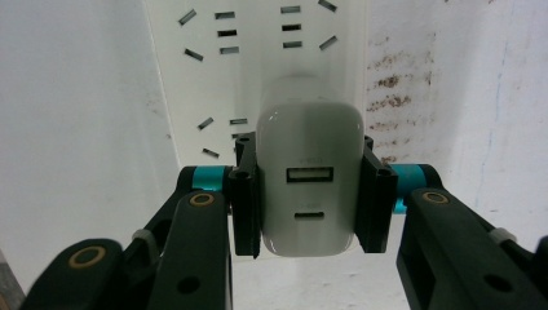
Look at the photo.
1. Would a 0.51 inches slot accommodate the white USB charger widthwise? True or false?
False
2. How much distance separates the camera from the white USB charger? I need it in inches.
3.5
